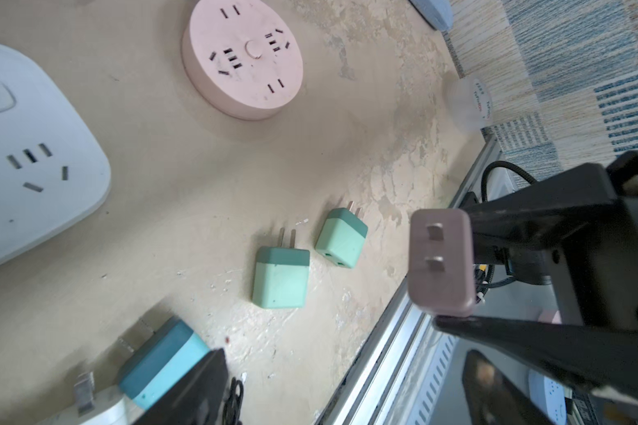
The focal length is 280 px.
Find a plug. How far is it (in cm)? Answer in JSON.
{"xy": [343, 234], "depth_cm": 27.3}
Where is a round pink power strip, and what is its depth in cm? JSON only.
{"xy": [239, 49], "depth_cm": 23.3}
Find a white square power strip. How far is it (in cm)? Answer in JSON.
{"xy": [39, 164], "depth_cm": 14.6}
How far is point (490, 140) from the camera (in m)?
0.62
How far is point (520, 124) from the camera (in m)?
0.60
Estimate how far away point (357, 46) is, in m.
0.38
